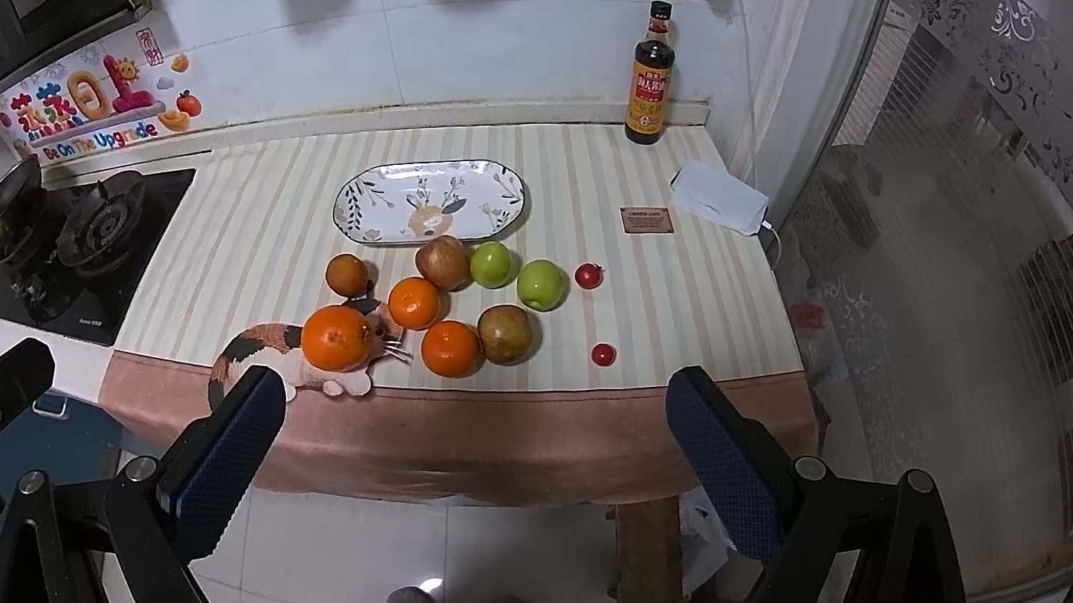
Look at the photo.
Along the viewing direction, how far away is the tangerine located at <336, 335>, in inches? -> 18.5 in
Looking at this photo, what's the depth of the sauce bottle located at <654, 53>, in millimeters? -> 606 mm
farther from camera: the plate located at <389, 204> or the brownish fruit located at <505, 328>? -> The plate
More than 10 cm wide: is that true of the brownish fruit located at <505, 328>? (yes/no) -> No
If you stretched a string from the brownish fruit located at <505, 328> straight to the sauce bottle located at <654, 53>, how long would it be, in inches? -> 17.9 in
